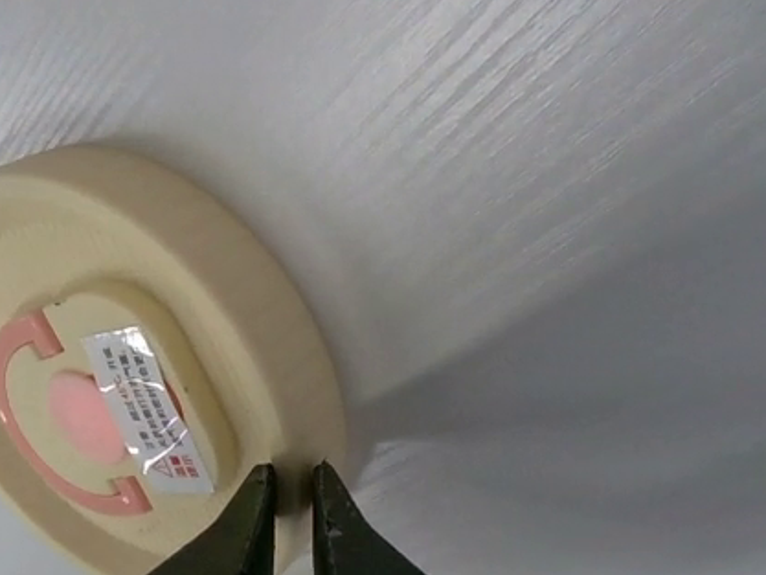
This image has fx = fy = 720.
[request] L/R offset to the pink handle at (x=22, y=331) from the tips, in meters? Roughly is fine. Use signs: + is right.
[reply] -0.06
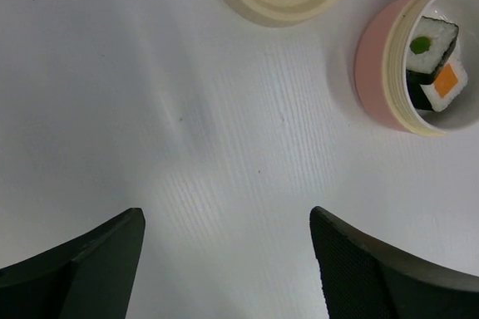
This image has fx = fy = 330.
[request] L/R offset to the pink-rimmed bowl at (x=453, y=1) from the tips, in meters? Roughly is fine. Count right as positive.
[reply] 0.18
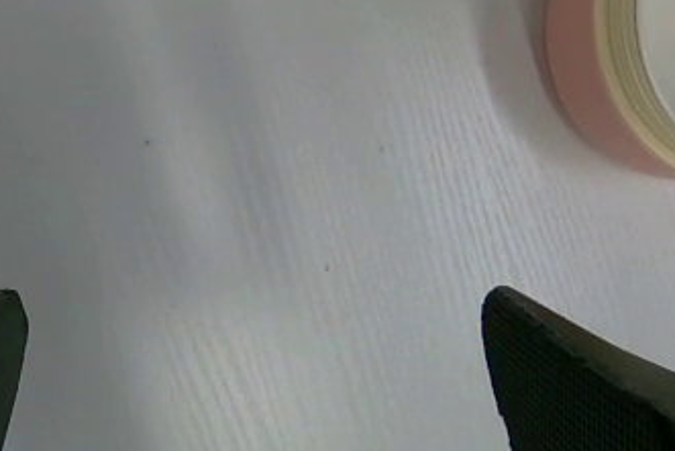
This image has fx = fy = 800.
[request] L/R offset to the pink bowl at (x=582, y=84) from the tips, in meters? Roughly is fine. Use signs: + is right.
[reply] 0.12
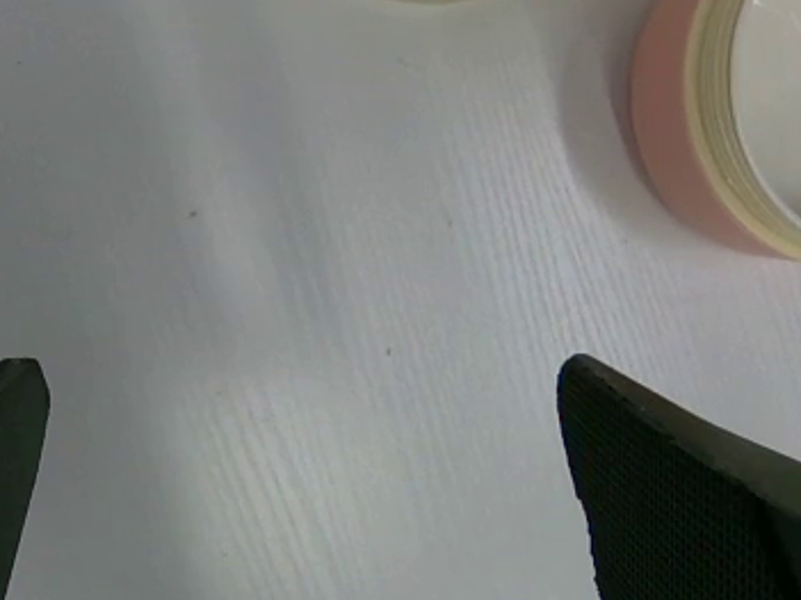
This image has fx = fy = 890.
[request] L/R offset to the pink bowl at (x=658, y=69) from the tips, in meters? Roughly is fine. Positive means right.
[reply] 0.12
